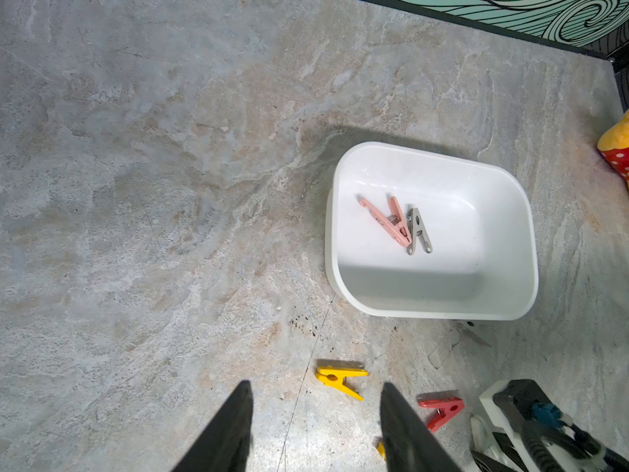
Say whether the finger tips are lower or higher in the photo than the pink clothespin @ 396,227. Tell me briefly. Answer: In the photo, the finger tips appear lower than the pink clothespin @ 396,227.
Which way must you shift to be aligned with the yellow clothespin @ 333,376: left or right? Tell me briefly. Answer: I'm going with right.
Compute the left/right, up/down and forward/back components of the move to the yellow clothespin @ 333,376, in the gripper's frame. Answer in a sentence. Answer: Move the gripper 1.8 centimetres to the right, 16.1 centimetres down and 12.9 centimetres forward.
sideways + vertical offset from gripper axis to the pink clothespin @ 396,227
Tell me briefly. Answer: Go 9.7 centimetres to the right and 4.3 centimetres down.
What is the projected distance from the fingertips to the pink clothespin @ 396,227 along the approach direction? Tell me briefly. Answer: Approximately 23.2 centimetres.
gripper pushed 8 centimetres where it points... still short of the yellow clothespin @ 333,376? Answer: Yes
